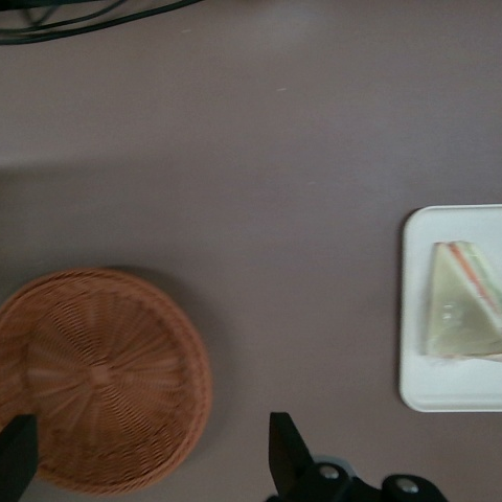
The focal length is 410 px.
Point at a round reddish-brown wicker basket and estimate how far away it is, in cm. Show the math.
Position in the image: (93, 377)
Opposite edges: (12, 296), (179, 462)
Size in pixels = √((179 - 12)² + (462 - 296)²) = 235 px
Actual size ≈ 29.2 cm
Depth = focal length × actual size / size in pixels = 410 × 29.2 / 235 = 50.9 cm
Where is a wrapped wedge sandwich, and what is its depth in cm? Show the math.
Position in the image: (474, 302)
Opposite edges: (480, 357), (482, 255)
Size in pixels = √((482 - 480)² + (357 - 255)²) = 102 px
Actual size ≈ 13.3 cm
Depth = focal length × actual size / size in pixels = 410 × 13.3 / 102 = 53.5 cm
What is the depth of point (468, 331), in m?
0.522
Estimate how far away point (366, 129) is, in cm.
51.2
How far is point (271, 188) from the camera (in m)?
0.524
